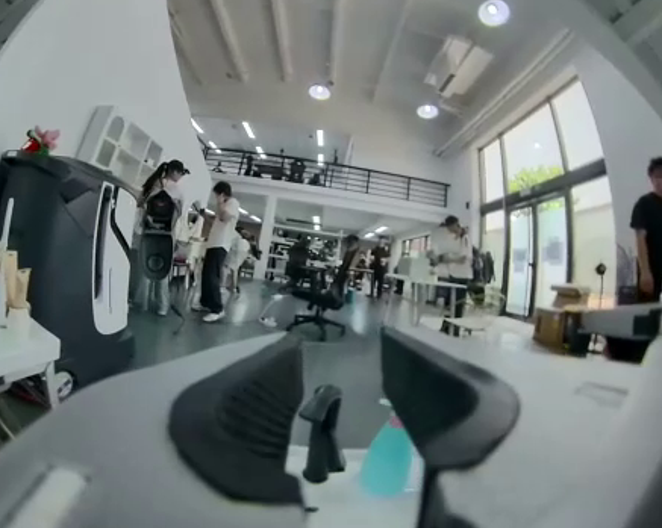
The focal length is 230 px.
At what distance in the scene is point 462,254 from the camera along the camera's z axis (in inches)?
100.50

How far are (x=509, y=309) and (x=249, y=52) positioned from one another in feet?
28.639

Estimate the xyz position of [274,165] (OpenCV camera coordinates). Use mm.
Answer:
(-1565, -2665, 5763)

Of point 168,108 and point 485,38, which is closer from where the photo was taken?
point 168,108

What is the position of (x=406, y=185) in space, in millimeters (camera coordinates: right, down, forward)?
(2159, -2176, 5978)

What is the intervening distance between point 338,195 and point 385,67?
3.486 metres

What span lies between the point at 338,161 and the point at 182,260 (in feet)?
18.781

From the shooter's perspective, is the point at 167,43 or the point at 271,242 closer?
the point at 167,43

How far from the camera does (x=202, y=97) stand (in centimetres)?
531.2

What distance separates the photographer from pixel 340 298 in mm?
2400

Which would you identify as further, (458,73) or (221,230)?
(458,73)

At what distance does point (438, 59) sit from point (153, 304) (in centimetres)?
595.3

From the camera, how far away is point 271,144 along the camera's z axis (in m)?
7.439

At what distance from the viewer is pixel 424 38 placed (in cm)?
318.4

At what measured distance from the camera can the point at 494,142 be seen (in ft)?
14.493

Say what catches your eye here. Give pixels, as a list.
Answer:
- faucet (321, 428)
- bottle (387, 457)

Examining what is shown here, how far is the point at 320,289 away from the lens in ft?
8.656

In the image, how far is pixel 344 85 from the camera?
5173mm
